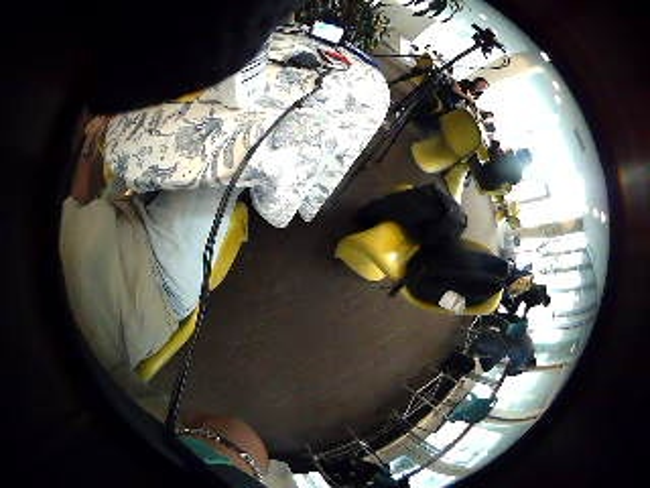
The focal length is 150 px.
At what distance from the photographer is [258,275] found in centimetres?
77.9

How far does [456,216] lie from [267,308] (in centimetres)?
101.1

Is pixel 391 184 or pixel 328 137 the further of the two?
pixel 391 184

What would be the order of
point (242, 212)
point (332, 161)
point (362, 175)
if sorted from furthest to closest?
point (362, 175), point (242, 212), point (332, 161)

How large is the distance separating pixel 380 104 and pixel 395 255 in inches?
21.62

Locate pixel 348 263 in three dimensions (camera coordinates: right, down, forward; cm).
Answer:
(11.4, 17.6, 94.0)

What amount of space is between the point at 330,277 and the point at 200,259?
0.722 meters

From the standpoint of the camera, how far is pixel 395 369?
921 millimetres

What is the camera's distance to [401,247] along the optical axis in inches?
25.23

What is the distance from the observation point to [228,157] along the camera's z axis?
0.168m

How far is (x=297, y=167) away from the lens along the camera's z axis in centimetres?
21.9

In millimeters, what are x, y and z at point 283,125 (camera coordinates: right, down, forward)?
(-73, -173, 202)

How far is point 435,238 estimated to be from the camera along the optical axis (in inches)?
22.00

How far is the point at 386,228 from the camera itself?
64.5 centimetres

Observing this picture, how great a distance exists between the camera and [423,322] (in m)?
1.055

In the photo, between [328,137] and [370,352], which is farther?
[370,352]

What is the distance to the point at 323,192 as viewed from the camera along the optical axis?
1.534 feet

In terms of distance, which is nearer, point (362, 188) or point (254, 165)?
point (254, 165)

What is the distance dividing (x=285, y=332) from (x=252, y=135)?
0.918 metres

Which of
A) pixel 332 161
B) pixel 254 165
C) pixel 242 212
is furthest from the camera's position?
pixel 242 212

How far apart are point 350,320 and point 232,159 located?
1.004m

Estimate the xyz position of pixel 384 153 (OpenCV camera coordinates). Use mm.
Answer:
(458, -681, 1143)

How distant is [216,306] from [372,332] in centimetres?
99.4
